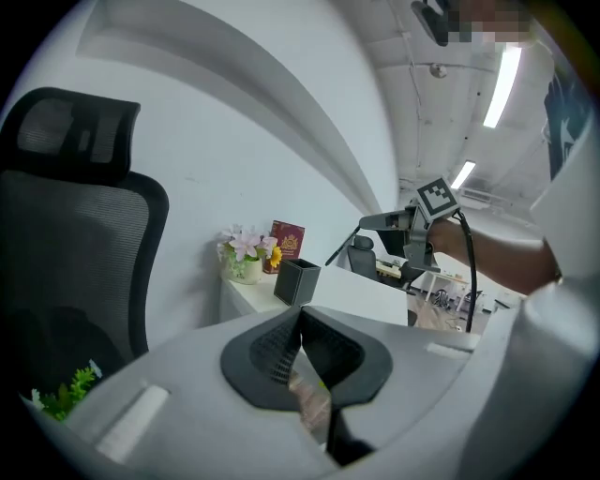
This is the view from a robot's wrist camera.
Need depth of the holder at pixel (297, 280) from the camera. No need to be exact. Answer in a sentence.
The range from the camera to the holder at pixel (297, 280) is 355 millimeters.

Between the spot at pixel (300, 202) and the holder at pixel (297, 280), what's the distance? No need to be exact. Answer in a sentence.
The spot at pixel (300, 202) and the holder at pixel (297, 280) sit about 483 millimeters from each other.

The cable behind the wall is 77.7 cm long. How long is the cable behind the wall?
The cable behind the wall is 77.7 cm long.

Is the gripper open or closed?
The gripper looks nearly closed, with only a narrow gap between its jaws.

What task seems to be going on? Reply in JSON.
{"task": "using hand-held grippers near a white table with a dark open box, possibly to handle items on it"}

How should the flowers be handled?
Gently, gripping the container rather than the petals.

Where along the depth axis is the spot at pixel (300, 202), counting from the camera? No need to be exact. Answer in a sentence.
The distance from the camera to the spot at pixel (300, 202) is 737 millimeters.

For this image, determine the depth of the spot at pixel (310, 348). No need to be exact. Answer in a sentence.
The depth at the spot at pixel (310, 348) is 90 millimeters.

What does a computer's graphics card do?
It processes and renders the images shown on the screen.

